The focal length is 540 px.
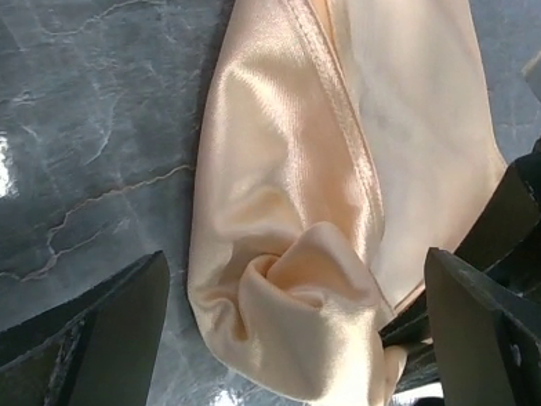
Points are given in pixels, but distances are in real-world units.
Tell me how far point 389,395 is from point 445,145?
151 millimetres

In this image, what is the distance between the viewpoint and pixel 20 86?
13.7cm

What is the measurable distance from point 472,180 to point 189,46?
212mm

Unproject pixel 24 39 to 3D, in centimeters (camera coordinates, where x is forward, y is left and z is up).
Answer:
(13.7, 6.1, 4.1)

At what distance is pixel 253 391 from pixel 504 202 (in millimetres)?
115

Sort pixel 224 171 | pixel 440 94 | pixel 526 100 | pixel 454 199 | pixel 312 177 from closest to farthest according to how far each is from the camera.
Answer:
pixel 224 171, pixel 312 177, pixel 440 94, pixel 454 199, pixel 526 100

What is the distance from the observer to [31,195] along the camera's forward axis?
0.142m

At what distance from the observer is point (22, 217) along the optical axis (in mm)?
141

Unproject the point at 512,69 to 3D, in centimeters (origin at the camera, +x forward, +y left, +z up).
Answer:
(35.8, -16.5, 9.1)

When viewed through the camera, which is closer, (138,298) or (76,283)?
(138,298)

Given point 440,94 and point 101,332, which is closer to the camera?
point 101,332

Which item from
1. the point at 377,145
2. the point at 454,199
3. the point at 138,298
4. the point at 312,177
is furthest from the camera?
the point at 454,199

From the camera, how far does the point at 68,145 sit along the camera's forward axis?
14.7 cm

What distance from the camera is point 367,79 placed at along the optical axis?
9.41 inches

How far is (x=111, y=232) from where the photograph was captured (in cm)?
15.9

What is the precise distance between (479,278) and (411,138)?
16.2cm

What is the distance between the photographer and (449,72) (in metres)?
0.291

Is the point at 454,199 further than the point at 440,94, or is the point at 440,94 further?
the point at 454,199

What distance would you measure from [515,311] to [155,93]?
0.117 meters

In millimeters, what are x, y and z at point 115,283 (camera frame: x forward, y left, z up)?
(120, 34, -18)

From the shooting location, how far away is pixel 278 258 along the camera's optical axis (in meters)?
0.183

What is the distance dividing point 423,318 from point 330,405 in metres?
0.059

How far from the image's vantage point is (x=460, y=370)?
11.6 centimetres
